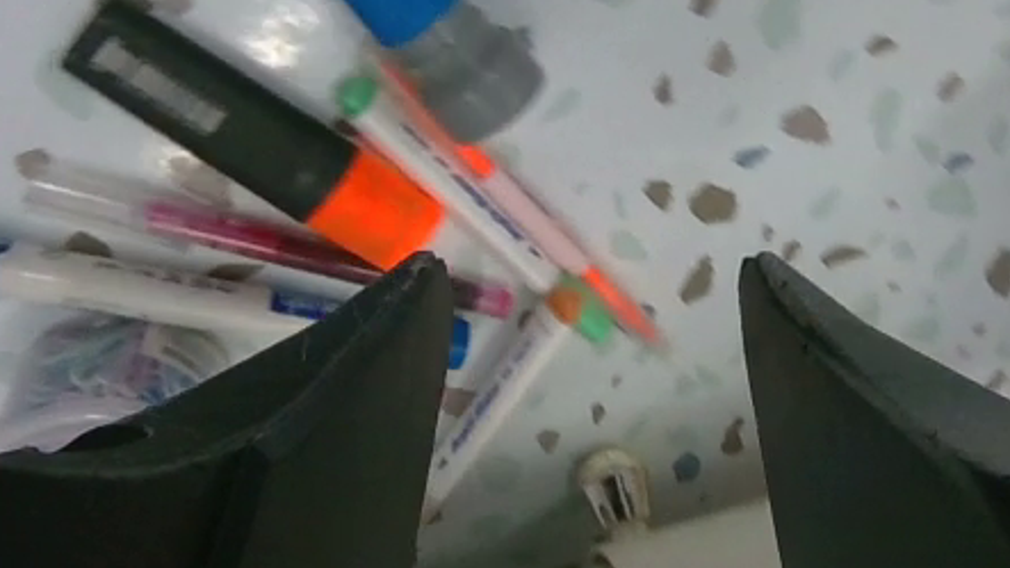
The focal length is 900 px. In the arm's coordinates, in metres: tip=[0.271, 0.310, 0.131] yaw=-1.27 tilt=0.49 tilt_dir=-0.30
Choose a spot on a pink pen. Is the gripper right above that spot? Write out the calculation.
Pink pen: pixel (71, 190)
Where the gripper would land: (486, 71)
Gap right in the picture ≈ -0.112 m
Gap up in the picture ≈ -0.032 m
Picture right, in the arm's axes = (cos(yaw), sin(yaw)) = (cos(-1.27), sin(-1.27)) = (0.296, -0.955)
Picture up, in the arm's axes = (-sin(yaw), cos(yaw)) = (0.955, 0.296)
Move = gap right × picture right + gap up × picture up = -0.112 × (0.296, -0.955) + (-0.032) × (0.955, 0.296) = (-0.064, 0.097) m
Target = tip + move = (0.271, 0.310) + (-0.064, 0.097) = (0.207, 0.407) m
Length of the move = √((-0.064)² + 0.097²) = 0.116 m
Lined up (within 0.02 m)? 0.116 ≥ 0.02, so no
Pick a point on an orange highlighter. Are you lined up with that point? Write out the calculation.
Orange highlighter: pixel (514, 197)
Where the gripper would land: (486, 71)
Gap right in the picture ≈ 0.009 m
Gap up in the picture ≈ -0.050 m
Picture right, in the arm's axes = (cos(yaw), sin(yaw)) = (cos(-1.27), sin(-1.27)) = (0.296, -0.955)
Picture up, in the arm's axes = (-sin(yaw), cos(yaw)) = (0.955, 0.296)
Move = gap right × picture right + gap up × picture up = 0.009 × (0.296, -0.955) + (-0.050) × (0.955, 0.296) = (-0.045, -0.023) m
Target = tip + move = (0.271, 0.310) + (-0.045, -0.023) = (0.226, 0.287) m
Length of the move = √((-0.045)² + (-0.023)²) = 0.051 m
Lined up (within 0.02 m)? 0.051 ≥ 0.02, so no
